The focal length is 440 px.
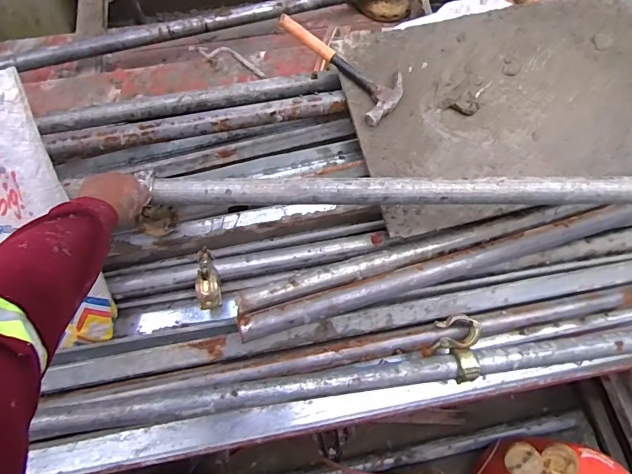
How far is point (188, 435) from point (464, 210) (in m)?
0.715

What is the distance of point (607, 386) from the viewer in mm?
1216

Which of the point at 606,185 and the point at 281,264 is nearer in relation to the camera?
the point at 606,185

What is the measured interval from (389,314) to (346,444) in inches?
25.59

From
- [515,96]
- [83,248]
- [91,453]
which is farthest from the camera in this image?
[515,96]

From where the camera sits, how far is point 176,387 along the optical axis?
0.845 metres

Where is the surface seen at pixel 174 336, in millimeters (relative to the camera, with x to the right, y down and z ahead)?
(-291, 204, 886)

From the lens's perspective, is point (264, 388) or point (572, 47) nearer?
point (264, 388)

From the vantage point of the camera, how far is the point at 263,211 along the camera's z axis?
92.0 centimetres

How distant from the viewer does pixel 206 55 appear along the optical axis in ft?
3.936

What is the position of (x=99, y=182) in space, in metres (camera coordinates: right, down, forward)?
(-0.331, -0.083, 0.654)

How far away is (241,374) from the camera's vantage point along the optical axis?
2.808 ft

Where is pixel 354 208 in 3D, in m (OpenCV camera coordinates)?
(0.080, -0.061, 0.934)

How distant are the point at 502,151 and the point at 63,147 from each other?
905 millimetres

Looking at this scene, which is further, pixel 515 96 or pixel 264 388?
pixel 515 96

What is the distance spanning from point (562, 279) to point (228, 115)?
2.609ft

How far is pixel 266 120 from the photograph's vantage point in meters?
0.948

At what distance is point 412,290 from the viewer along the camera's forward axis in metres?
0.873

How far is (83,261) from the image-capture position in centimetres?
53.2

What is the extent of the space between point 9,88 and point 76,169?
364 mm

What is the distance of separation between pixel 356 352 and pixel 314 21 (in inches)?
41.59

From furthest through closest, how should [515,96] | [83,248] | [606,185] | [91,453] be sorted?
[515,96], [91,453], [606,185], [83,248]

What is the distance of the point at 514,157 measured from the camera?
911mm
